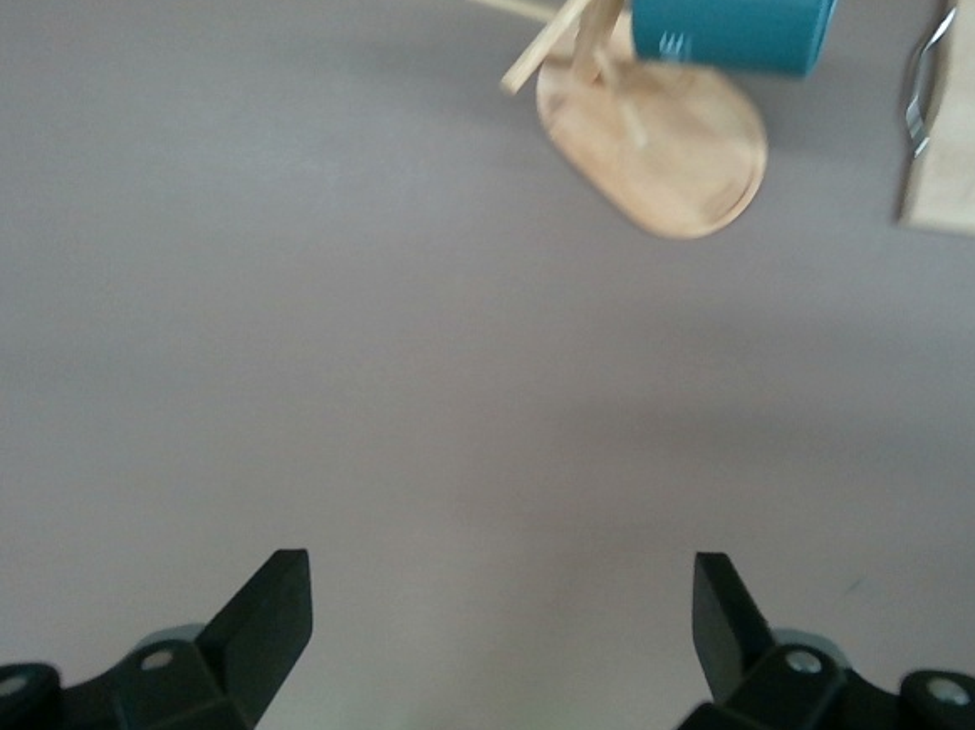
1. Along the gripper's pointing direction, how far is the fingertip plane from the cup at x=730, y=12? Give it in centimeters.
18.5
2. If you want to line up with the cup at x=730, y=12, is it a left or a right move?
right
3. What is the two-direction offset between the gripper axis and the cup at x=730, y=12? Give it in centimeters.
10.6 to the right, 21.6 up
